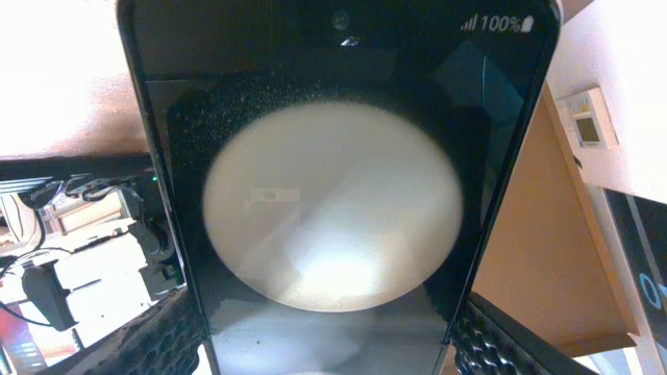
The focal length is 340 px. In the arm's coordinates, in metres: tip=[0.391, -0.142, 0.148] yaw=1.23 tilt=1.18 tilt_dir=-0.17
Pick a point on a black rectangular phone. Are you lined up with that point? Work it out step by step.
Black rectangular phone: pixel (334, 209)
Spot straight below the gripper: (330, 307)
Offset right in the picture ≈ 0.011 m
Offset up in the picture ≈ 0.022 m
Picture right, in the arm's axes = (cos(yaw), sin(yaw)) = (cos(1.23), sin(1.23)) = (0.334, 0.942)
Picture up, in the arm's axes = (-sin(yaw), cos(yaw)) = (-0.942, 0.334)
Move = offset right × picture right + offset up × picture up = 0.011 × (0.334, 0.942) + 0.022 × (-0.942, 0.334) = (-0.017, 0.018) m
Target = tip + move = (0.391, -0.142) + (-0.017, 0.018) = (0.374, -0.124) m
Length of the move = √((-0.017)² + 0.018²) = 0.025 m
Lined up (within 0.02 m)? 0.025 ≥ 0.02, so no
